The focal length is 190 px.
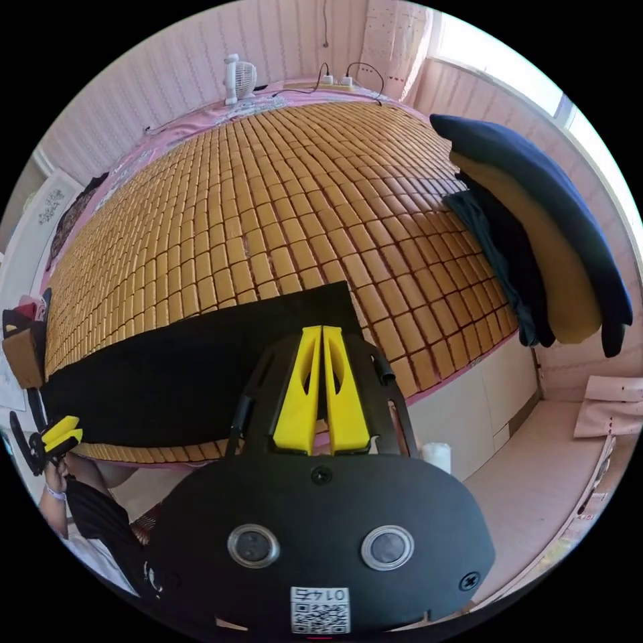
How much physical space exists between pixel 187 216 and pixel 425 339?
371mm

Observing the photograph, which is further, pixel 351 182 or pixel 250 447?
pixel 351 182

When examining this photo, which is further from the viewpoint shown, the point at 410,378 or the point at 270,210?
the point at 270,210

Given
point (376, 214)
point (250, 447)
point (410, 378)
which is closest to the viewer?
point (250, 447)

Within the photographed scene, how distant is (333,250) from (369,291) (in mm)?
61

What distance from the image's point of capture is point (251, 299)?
185mm

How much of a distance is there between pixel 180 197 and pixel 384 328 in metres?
0.408

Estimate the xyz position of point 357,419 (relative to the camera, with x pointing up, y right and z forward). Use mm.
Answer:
(-33, 12, 64)

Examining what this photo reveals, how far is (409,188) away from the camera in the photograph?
0.223 meters

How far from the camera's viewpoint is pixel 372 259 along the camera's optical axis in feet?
0.638

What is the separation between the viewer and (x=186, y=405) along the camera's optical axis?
15.7 centimetres

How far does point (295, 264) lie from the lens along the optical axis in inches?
7.63

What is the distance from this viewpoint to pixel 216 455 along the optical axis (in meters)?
0.149

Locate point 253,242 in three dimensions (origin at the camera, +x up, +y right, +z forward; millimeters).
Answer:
(102, -83, 201)

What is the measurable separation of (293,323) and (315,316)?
2.2cm

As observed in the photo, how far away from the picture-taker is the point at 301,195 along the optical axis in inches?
8.54

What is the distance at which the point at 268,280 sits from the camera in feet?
0.624

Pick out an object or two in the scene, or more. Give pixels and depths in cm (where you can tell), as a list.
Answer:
- power strip [336, 86]
- pants [187, 375]: 16.3 cm
- small fan [239, 75]
